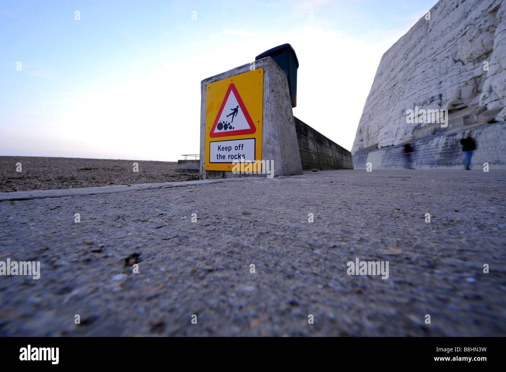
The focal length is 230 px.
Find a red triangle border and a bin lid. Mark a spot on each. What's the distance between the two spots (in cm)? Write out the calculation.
Red triangle border: at (244, 111), depth ≈ 193.8 cm
Bin lid: at (278, 52), depth ≈ 235.0 cm
Difference in the image plane ≈ 80.0 cm
Depth difference = 235.0 - 193.8 = 41.2 cm
Total distance = √(difference in the image plane² + depth difference²) = √(80.0² + 41.2²) = 90.0 cm
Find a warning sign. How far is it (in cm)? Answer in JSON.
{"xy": [234, 121], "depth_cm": 197.3}
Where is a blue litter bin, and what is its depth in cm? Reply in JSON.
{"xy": [286, 65], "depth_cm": 233.7}
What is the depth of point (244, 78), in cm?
195.7
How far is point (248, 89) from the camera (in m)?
1.948
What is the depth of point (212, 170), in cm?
210.8
